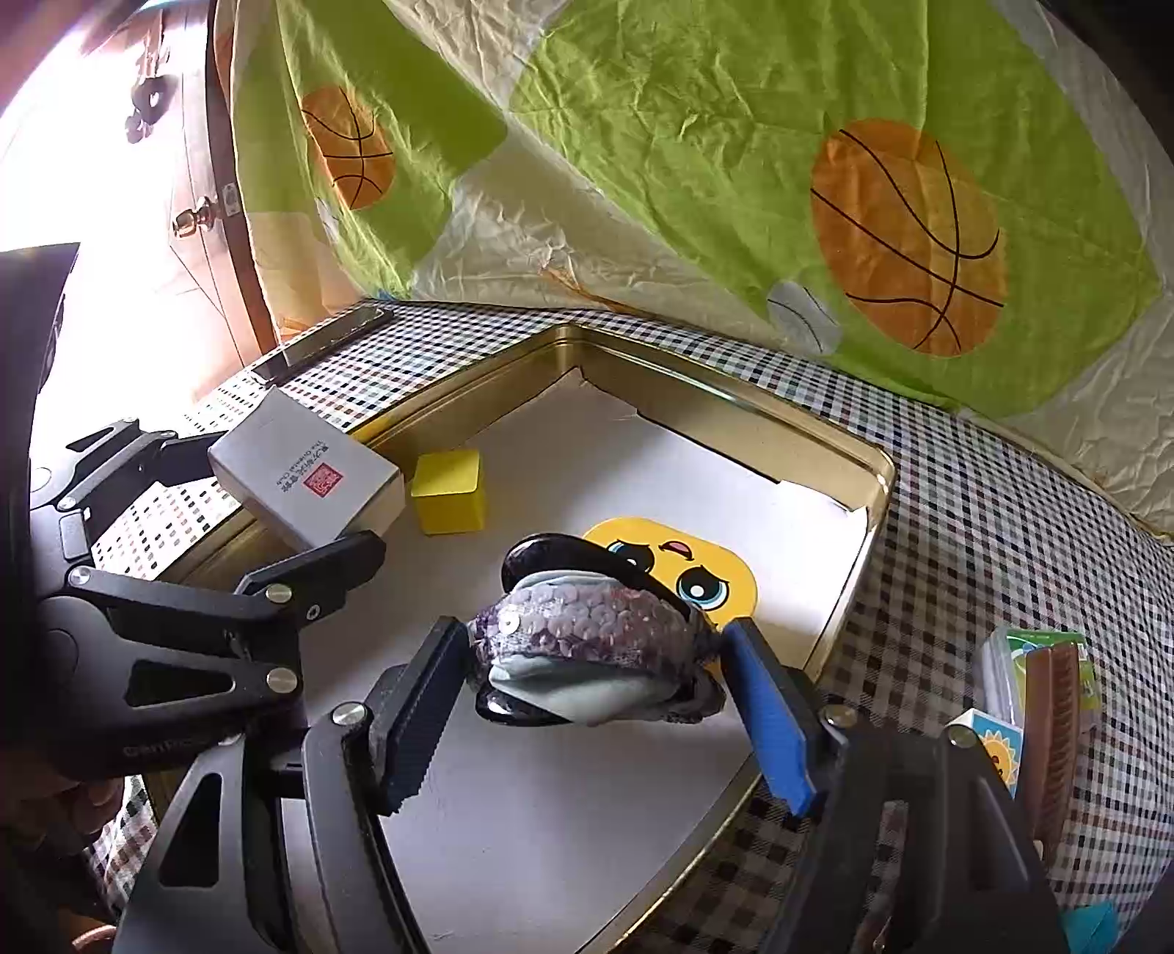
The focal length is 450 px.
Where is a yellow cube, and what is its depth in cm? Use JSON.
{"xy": [448, 492], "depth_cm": 17.9}
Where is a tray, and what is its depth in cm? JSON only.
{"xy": [874, 470], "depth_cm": 16.5}
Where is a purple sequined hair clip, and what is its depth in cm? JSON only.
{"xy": [588, 639], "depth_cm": 8.7}
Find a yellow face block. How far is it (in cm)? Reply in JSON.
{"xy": [683, 573], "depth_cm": 14.1}
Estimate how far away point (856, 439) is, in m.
0.17
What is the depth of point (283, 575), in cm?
9.8
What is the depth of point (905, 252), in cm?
20.5
